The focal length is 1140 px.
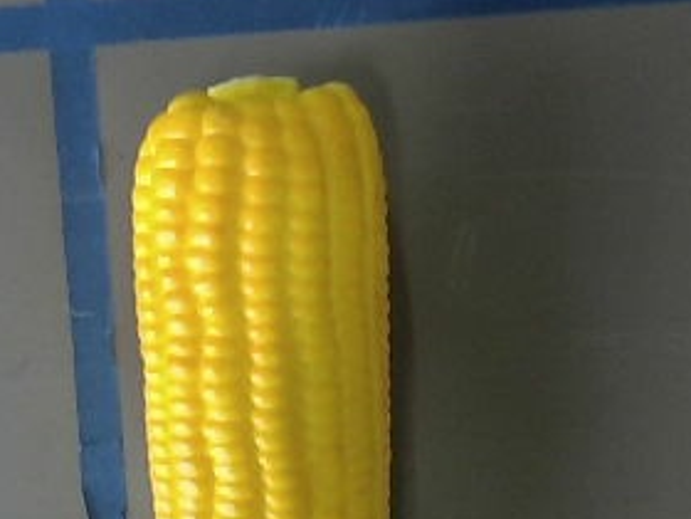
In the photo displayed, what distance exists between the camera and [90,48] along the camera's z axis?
247 mm

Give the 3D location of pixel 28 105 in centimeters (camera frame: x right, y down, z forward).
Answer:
(-6.9, -3.4, 24.7)

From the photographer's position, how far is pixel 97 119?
248 millimetres

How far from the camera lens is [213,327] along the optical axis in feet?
0.680

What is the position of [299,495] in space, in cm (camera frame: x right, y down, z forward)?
(-0.8, 4.4, 20.9)

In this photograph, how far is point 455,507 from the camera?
255mm

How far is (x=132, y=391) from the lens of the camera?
25.1 cm

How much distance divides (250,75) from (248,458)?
0.086 meters

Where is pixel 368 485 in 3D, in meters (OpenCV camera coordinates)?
(0.005, 0.044, 0.219)

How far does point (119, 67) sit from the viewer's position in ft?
0.813

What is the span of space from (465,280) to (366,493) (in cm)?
5.7

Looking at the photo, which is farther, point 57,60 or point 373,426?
point 57,60

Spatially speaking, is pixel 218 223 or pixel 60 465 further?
pixel 60 465

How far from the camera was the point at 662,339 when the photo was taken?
0.255m

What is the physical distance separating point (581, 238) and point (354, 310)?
6.3 centimetres

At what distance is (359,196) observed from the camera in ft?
0.710

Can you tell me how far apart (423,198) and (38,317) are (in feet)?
0.291

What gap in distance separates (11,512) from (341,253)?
0.337ft

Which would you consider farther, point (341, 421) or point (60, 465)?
point (60, 465)

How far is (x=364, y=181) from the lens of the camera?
218 mm
